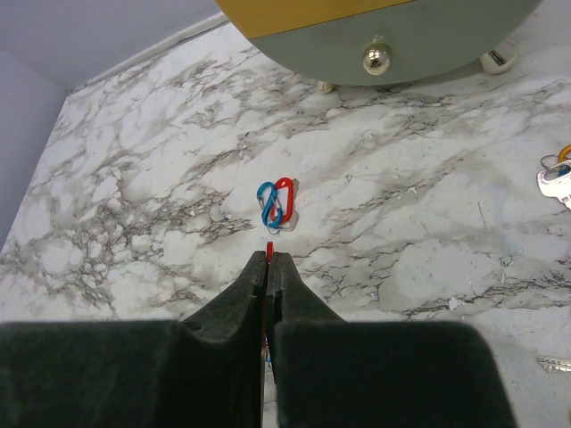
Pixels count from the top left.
How much extra depth does the point at (126, 126) have over the point at (287, 20)?
Answer:
0.288 m
How much extra depth does the point at (241, 292) have over the point at (303, 359)?
Answer:
0.066 m
How much extra depth does the point at (291, 130) have over the point at (538, 171)?
Answer:
0.131 m
How much distance separates the camera from the point at (361, 23)?
Answer:
0.249 m
From the point at (361, 23), how far is the point at (291, 130)?
Answer:
0.137 m
What is the true 3D distance from the point at (287, 20) to the point at (241, 292)?
Answer:
0.239 m
